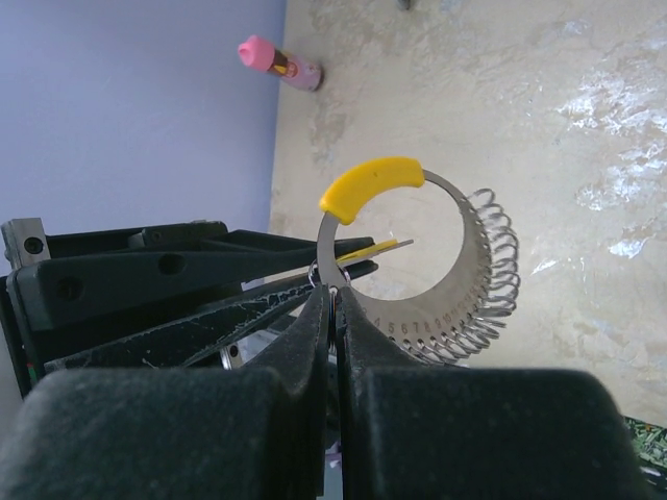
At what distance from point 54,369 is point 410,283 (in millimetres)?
416

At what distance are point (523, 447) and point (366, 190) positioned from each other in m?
0.16

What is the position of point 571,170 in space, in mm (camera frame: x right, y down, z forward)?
(215, -79, 376)

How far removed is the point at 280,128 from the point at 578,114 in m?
0.49

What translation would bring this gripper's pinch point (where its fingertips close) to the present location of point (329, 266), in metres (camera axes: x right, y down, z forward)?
(-0.003, -0.012, 0.016)

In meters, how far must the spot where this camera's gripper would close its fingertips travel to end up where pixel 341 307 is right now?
0.03

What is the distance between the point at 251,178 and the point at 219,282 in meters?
0.61

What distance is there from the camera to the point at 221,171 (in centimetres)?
70.0

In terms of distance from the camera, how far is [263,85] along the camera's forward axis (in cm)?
74.2

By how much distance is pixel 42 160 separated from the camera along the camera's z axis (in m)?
0.53

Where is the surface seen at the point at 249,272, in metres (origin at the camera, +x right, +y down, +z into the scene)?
(-0.036, 0.007, 0.160)

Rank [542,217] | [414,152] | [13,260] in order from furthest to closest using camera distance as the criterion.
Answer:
[414,152] > [542,217] > [13,260]

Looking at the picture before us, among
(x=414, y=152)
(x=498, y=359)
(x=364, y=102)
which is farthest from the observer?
(x=364, y=102)

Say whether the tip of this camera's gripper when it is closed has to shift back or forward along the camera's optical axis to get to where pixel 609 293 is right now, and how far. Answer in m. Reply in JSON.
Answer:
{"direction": "forward", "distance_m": 0.201}

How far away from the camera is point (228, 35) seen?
0.70m

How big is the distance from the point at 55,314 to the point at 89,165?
53.4cm

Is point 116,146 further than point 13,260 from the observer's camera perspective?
Yes

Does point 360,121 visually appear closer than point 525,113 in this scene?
No

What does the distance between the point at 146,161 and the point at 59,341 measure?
551 mm

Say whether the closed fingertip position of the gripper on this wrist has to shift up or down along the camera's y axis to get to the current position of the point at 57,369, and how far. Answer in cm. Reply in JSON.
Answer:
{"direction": "down", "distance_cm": 2.1}

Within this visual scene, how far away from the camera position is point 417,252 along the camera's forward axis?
19.69 inches

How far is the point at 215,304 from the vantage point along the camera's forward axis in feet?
0.52

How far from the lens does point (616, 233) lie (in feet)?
1.14

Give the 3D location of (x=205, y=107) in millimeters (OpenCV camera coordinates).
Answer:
(-224, -245, 675)

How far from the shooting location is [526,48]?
0.41 metres

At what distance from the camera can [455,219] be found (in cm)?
46.4

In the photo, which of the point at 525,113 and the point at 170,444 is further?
the point at 525,113
